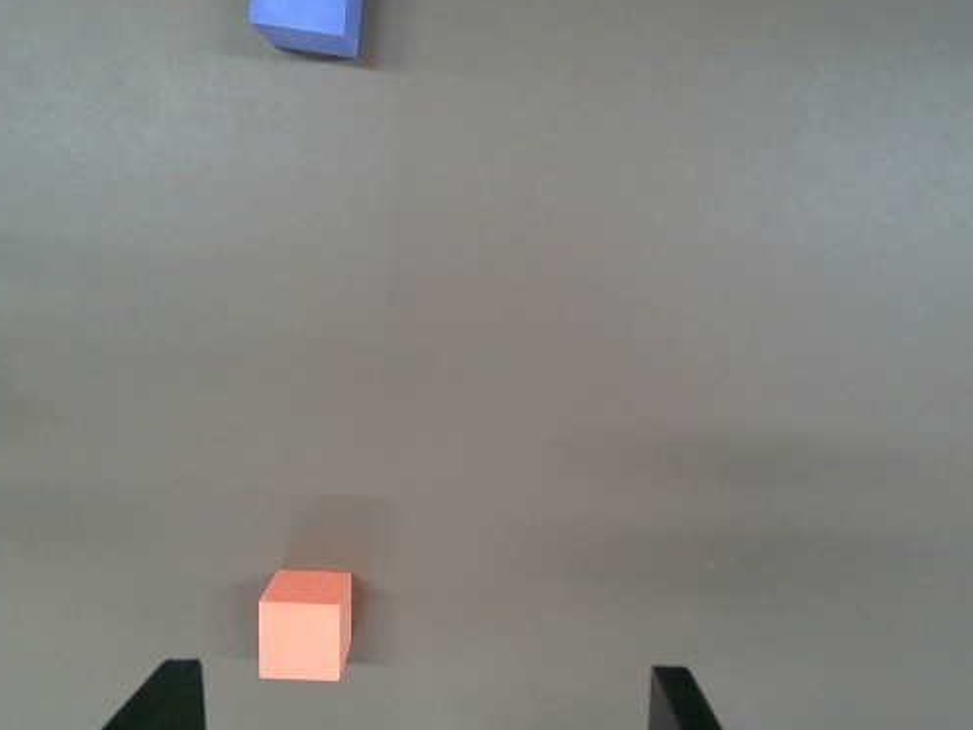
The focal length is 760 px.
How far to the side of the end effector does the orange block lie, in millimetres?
Left: 116 mm

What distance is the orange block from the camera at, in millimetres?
About 560 mm

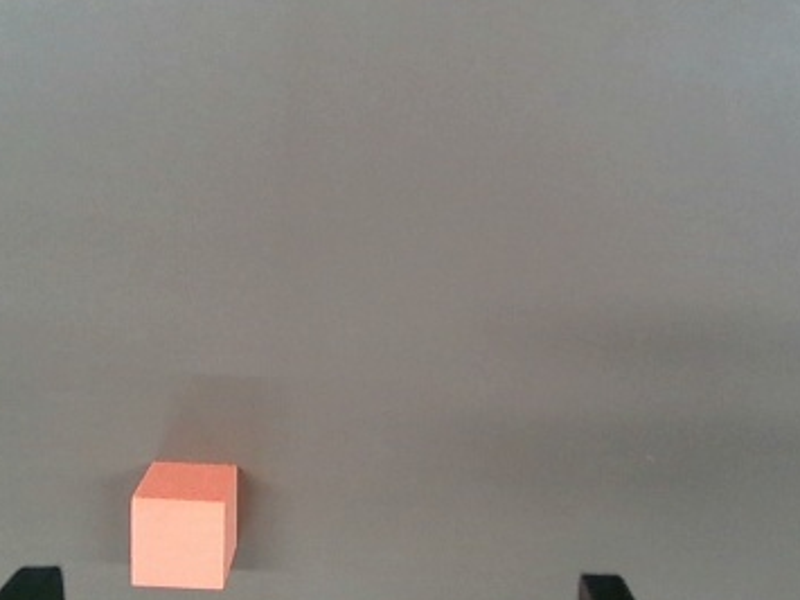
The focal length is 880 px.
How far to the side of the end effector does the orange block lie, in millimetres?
Left: 116 mm

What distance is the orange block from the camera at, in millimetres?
About 560 mm

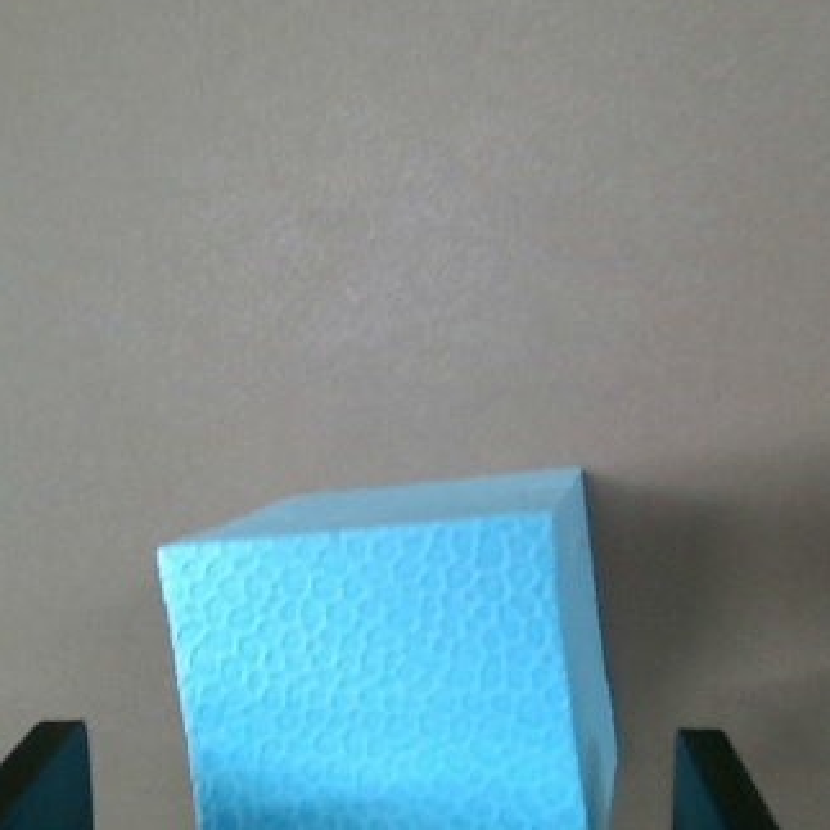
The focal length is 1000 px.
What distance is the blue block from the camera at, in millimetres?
About 141 mm

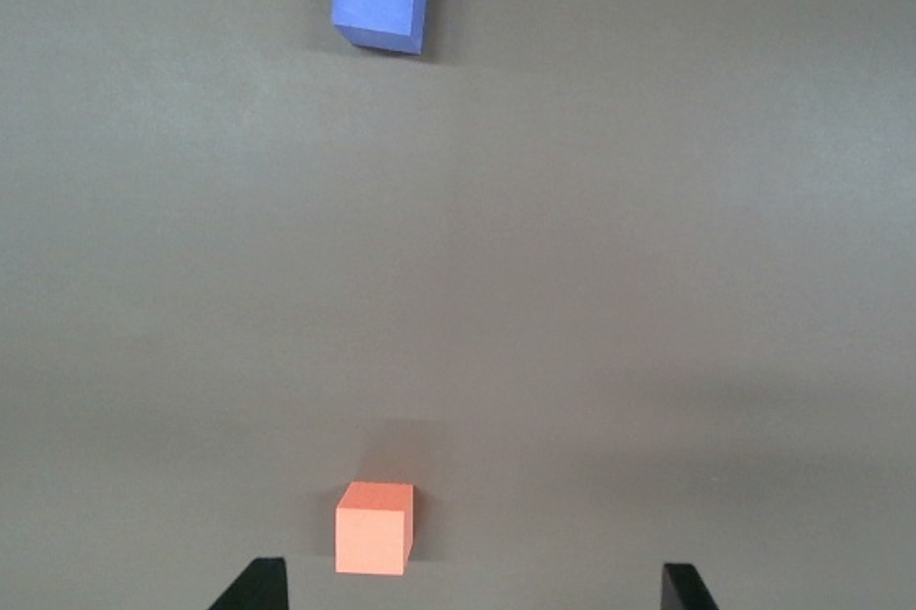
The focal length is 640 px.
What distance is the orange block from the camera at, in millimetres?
About 560 mm

